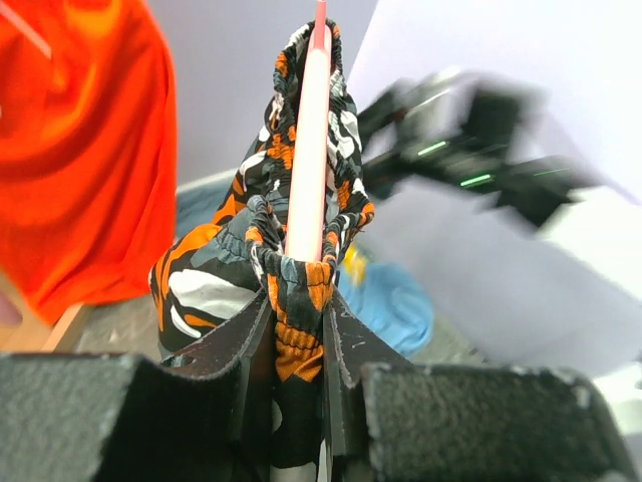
The depth of the surface at (289, 32) is 0.776 metres.
The z-distance from the camera to the surface at (80, 18) is 0.389 metres.
The distance between the lens and the surface at (84, 37) is 0.396 metres.
The surface at (527, 90) is at a depth of 0.678 metres.
Seen from the camera, the surface at (91, 340) lies at a depth of 0.590 metres.
The direct distance between the surface at (80, 18) and the surface at (84, 37) works out to 0.017 metres.
Relative to the camera, the surface at (451, 330) sits at a depth of 0.870 metres.
The surface at (528, 288) lies at roughly 0.774 metres from the camera.
